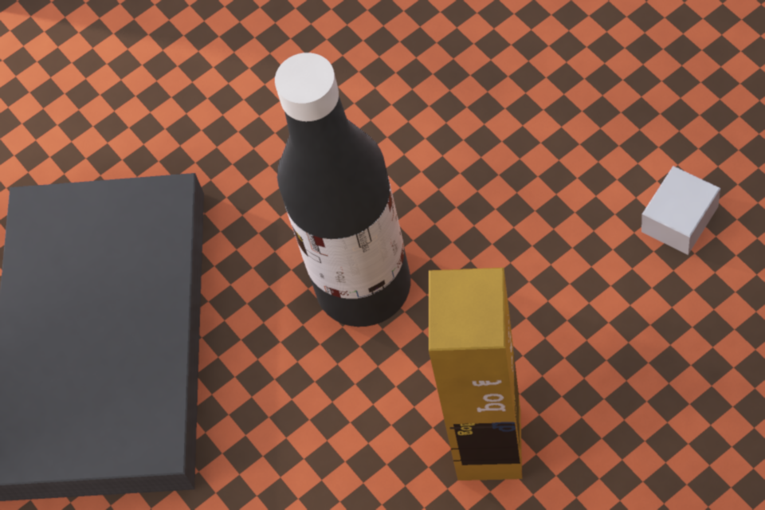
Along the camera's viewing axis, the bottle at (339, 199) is 913 millimetres out.
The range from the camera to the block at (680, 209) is 1028 millimetres.
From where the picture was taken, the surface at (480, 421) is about 908 millimetres away.
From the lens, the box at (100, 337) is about 1030 millimetres away.
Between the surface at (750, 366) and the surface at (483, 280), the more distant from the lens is the surface at (750, 366).
